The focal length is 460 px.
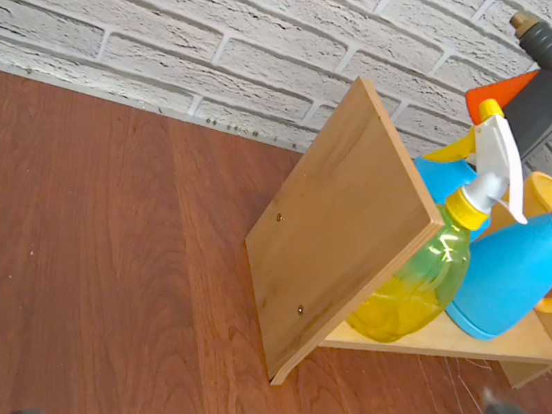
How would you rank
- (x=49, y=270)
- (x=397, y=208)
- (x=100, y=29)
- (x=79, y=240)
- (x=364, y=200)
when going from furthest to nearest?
1. (x=100, y=29)
2. (x=79, y=240)
3. (x=49, y=270)
4. (x=364, y=200)
5. (x=397, y=208)

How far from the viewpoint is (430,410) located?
0.515 metres

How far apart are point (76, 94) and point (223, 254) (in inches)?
9.63

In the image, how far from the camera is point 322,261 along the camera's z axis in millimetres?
396

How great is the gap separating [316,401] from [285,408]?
0.035 metres

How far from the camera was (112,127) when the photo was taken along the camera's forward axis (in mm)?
524

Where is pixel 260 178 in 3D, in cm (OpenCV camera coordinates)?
(-2.1, -3.6, 60.1)

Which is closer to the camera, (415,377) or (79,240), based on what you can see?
(79,240)

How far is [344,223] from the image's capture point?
37.6 cm

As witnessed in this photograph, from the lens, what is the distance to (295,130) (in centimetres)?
70.1

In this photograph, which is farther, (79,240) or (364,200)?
(79,240)

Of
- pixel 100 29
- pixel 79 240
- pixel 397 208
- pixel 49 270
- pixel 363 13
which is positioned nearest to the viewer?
pixel 397 208

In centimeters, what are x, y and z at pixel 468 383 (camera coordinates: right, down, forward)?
(22.6, 19.1, 57.3)

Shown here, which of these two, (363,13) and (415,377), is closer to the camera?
(415,377)

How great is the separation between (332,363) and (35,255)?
296 millimetres

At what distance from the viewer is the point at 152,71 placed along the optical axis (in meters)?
0.573

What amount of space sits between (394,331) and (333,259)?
8.1 centimetres

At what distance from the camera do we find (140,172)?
1.658 feet

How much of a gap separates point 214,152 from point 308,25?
7.61 inches

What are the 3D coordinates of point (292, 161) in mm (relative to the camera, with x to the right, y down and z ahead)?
(23, -62, 659)

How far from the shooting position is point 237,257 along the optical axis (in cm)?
50.5

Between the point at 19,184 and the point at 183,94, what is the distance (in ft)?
0.815

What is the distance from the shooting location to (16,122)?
1.510ft
